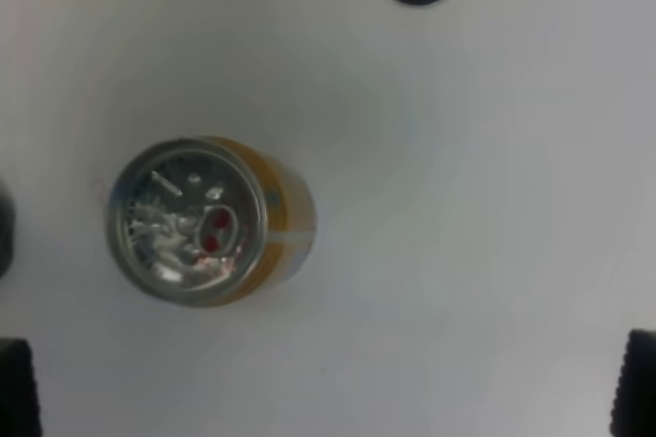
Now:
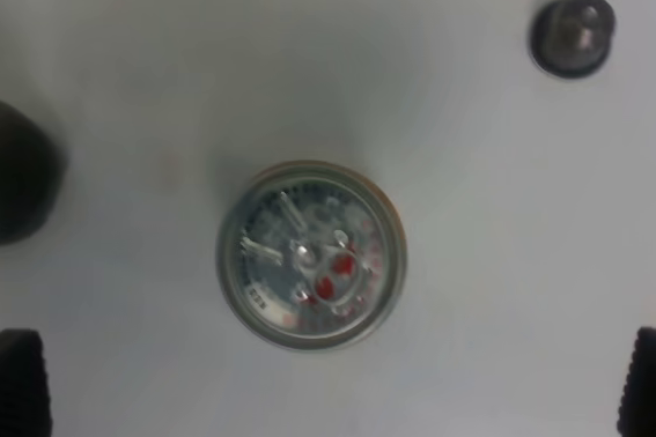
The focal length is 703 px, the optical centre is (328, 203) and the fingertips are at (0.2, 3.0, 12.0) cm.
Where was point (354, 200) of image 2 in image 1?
[214, 160]
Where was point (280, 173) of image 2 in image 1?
[148, 156]
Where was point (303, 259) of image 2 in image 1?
[185, 224]
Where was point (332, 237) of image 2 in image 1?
[205, 197]
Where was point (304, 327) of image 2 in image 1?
[200, 282]
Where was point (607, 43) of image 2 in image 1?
out of view
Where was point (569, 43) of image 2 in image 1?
out of view
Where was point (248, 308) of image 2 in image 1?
[148, 278]
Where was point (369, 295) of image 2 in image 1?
[248, 239]
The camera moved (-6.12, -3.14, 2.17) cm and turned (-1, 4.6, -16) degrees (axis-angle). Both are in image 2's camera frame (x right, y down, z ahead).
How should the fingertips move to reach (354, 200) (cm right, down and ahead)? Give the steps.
Match in image 1: (214, 160)
Lens distortion: small
Corrected for the turn = (214, 160) rotated by (1, -4.6, 16) degrees = (174, 109)
Shift in x = 174 − 354 = -180 px
Pixels from centre = 174 − 328 = -154 px
Depth = (focal length × move right − pixels from centre × move ahead) / shift = (703 × (-6.12) − (-154) × 2.17) / (-180) = (-4302.36 − (-334.18)) / (-180) = -3968.18 / (-180) = 22.0 cm
Right of the camera = (x − centre x) × depth / focal length = (354 − 328) × 22.0 / 703 = 0.8 cm
Down from the camera = (y − centre y) × depth / focal length = (200 − 203) × 22.0 / 703 = -0.1 cm
Offset = (right, down, depth) − fingertips = (0.8, -0.1, 22.0) − (0.2, 3.0, 12.0) = (0.6, -3.1, 10.0) cm
Would closing now pinch that exact spot? no
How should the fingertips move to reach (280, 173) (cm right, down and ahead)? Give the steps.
Match in image 1: (148, 156)
Lens distortion: small
Corrected for the turn = (148, 156) rotated by (1, -4.6, 16) degrees = (109, 86)
Shift in x = 109 − 280 = -171 px
Pixels from centre = 109 − 328 = -219 px
Depth = (focal length × move right − pixels from centre × move ahead) / shift = (703 × (-6.12) − (-219) × 2.17) / (-171) = (-4302.36 − (-475.23)) / (-171) = -3827.13 / (-171) = 22.4 cm
Right of the camera = (x − centre x) × depth / focal length = (280 − 328) × 22.4 / 703 = -1.5 cm
Down from the camera = (y − centre y) × depth / focal length = (173 − 203) × 22.4 / 703 = -1.0 cm
Offset = (right, down, depth) − fingertips = (-1.5, -1.0, 22.4) − (0.2, 3.0, 12.0) = (-1.7, -4.0, 10.4) cm
Would closing now pinch that exact spot? no
